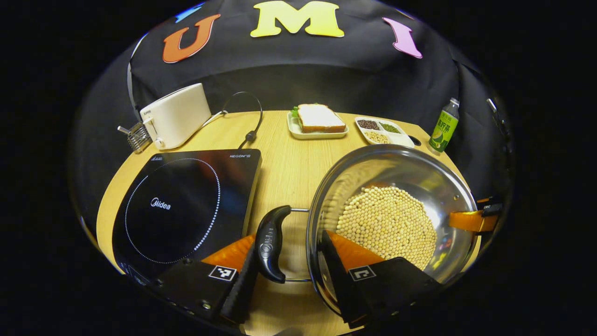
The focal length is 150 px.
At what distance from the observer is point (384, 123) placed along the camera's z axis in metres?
0.375

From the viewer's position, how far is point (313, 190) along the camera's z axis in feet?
0.734

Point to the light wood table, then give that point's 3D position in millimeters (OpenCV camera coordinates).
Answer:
[284,163], at (-23, -16, 265)

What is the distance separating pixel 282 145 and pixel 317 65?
1.226 ft

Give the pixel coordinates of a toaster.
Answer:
(175, 116)

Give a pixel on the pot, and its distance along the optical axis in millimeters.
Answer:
(396,206), 186 millimeters

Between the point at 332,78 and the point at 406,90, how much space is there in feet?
1.070

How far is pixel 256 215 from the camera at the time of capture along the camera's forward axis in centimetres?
18.8

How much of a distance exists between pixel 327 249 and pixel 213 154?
217 mm

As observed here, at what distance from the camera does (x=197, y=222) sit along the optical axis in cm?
12.3

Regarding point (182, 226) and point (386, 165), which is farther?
point (386, 165)

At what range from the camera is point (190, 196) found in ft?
0.477

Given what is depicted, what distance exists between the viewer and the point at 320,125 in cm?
30.1

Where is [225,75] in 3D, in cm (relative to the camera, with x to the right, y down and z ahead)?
(-26.5, -39.6, 38.9)

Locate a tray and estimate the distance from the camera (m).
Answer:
(318, 135), 0.312 m

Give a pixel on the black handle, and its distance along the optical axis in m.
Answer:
(270,243), 0.097 m

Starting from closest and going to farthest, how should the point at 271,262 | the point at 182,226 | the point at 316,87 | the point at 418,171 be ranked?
the point at 271,262
the point at 182,226
the point at 418,171
the point at 316,87

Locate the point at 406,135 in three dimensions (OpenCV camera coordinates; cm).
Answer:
(30.6, -11.5, 32.5)

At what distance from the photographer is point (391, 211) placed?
180mm

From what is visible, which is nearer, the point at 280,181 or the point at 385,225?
the point at 385,225

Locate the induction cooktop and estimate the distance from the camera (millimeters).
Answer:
(186, 206), 134 millimeters

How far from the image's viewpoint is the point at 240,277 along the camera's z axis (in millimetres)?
62

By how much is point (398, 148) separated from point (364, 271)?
0.191 meters
